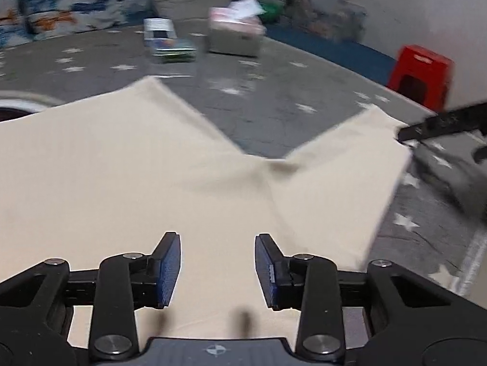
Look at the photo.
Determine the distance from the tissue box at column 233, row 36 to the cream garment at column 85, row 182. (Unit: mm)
About 380 millimetres.

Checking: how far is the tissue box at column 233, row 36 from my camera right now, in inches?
Somewhere near 21.7 inches.

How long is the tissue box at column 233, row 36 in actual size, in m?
0.090 metres.

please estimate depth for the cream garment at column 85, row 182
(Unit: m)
Around 0.259 metres.

